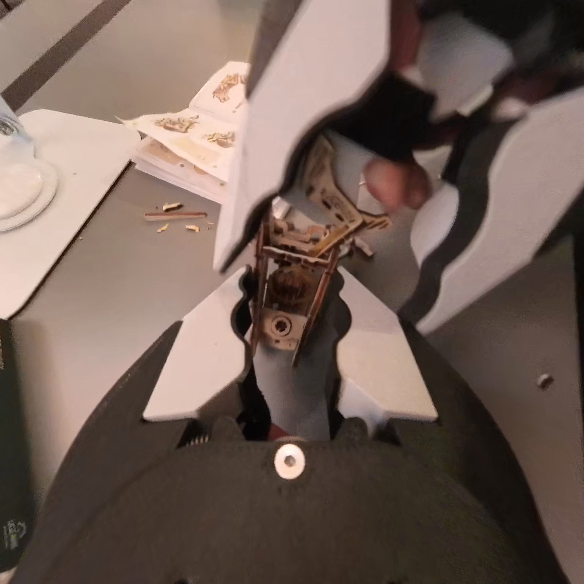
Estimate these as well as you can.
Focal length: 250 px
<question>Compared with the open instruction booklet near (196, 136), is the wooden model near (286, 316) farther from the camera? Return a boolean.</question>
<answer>false</answer>
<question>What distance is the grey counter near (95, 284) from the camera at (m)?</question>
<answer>Approximately 0.199 m.</answer>
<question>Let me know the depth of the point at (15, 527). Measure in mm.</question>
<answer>About 132 mm from the camera.</answer>
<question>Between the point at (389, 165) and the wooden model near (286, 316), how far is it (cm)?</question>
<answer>I'd say 9.1 cm.</answer>
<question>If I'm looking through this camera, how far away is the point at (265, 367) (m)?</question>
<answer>It's 0.167 m away.</answer>
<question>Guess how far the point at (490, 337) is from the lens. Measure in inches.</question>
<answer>Roughly 6.5 in from the viewpoint.</answer>
